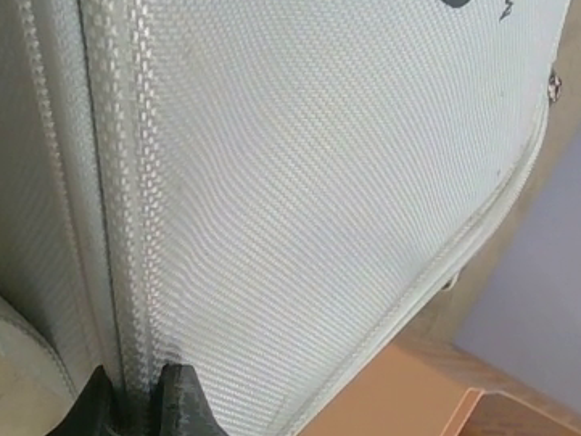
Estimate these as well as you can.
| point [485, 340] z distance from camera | 84.1 centimetres |
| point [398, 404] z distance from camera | 50.3 centimetres |
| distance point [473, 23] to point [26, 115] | 11.9 centimetres |
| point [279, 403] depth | 17.9 centimetres |
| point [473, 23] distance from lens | 18.0 centimetres |
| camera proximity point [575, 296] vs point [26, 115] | point [26, 115] |
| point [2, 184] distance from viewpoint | 11.5 centimetres |
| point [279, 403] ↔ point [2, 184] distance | 9.6 centimetres |
